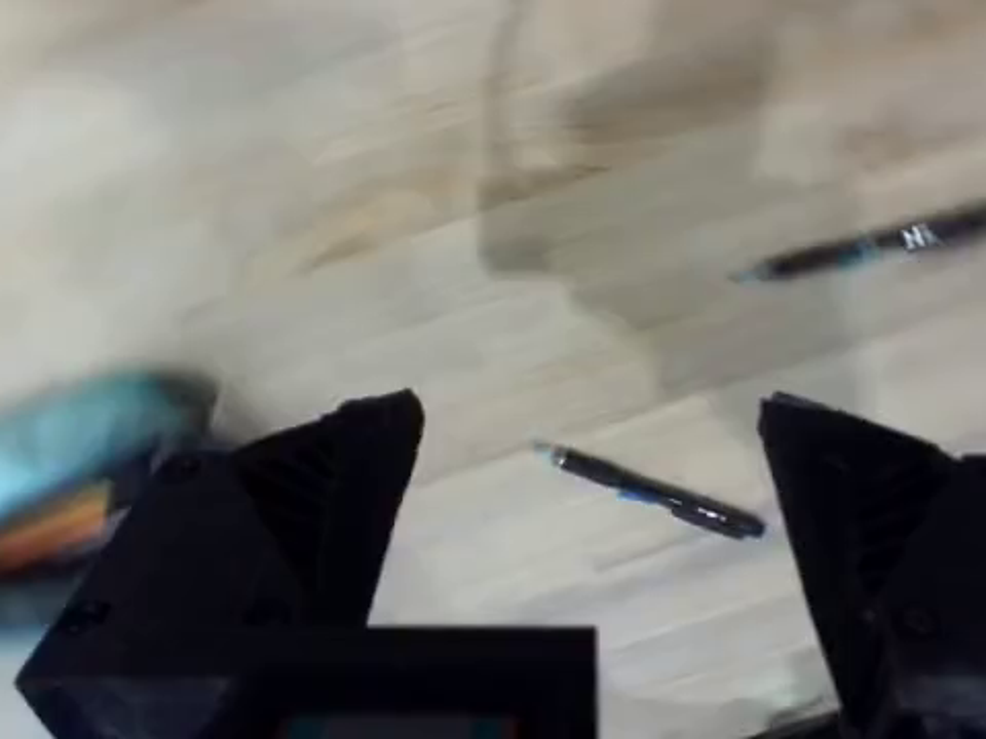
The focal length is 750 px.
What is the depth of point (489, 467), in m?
0.438
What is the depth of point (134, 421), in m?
0.401
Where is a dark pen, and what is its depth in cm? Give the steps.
Location: (695, 510)
Edge pixels: (539, 453), (762, 533)
Span in pixels = sqrt((762 - 539)^2 + (533 - 453)^2) = 237 px
Actual span: about 13.9 cm
Distance = focal length * actual span / span in pixels = 750 * 13.9 / 237 = 44.0 cm
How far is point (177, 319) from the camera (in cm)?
41.1
